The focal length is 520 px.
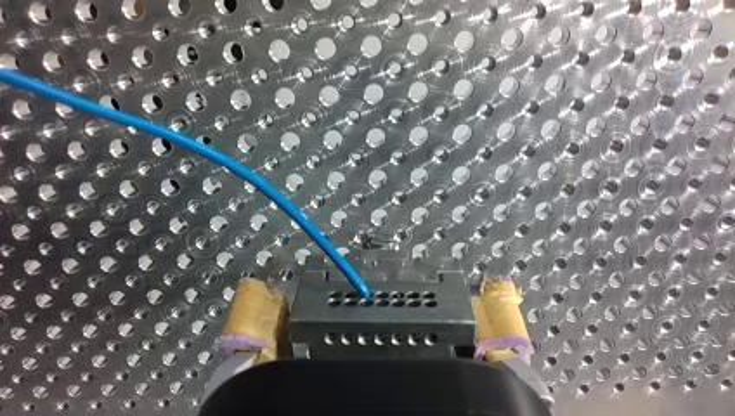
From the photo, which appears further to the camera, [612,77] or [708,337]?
[708,337]

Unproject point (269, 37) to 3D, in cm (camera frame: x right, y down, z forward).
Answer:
(-4.3, -8.0, 22.5)

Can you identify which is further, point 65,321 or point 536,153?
point 65,321

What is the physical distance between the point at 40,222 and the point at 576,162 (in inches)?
10.29

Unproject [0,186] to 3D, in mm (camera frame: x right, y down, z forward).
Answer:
(-178, -17, 252)

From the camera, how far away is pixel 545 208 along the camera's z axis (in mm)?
255

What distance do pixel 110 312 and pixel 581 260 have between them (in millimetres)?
247

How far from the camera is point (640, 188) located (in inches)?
9.82

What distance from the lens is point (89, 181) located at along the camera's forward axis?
25.1cm

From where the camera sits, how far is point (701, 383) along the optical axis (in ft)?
0.964

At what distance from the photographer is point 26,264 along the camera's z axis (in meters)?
0.268

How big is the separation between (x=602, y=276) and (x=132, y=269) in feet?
0.790

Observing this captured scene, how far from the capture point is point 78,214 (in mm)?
257

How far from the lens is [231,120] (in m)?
0.239

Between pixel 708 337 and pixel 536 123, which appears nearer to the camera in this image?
pixel 536 123

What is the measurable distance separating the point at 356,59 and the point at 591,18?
0.101 meters

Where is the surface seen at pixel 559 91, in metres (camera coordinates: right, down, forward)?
(0.084, -0.058, 0.233)

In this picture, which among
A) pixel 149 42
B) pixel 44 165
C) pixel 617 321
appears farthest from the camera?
pixel 617 321

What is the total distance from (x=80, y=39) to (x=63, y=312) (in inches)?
5.65

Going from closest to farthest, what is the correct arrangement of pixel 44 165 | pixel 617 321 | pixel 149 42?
pixel 149 42 < pixel 44 165 < pixel 617 321

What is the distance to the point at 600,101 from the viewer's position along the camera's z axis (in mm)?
234

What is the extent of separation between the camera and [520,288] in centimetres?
27.1

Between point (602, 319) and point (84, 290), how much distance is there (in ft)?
0.896
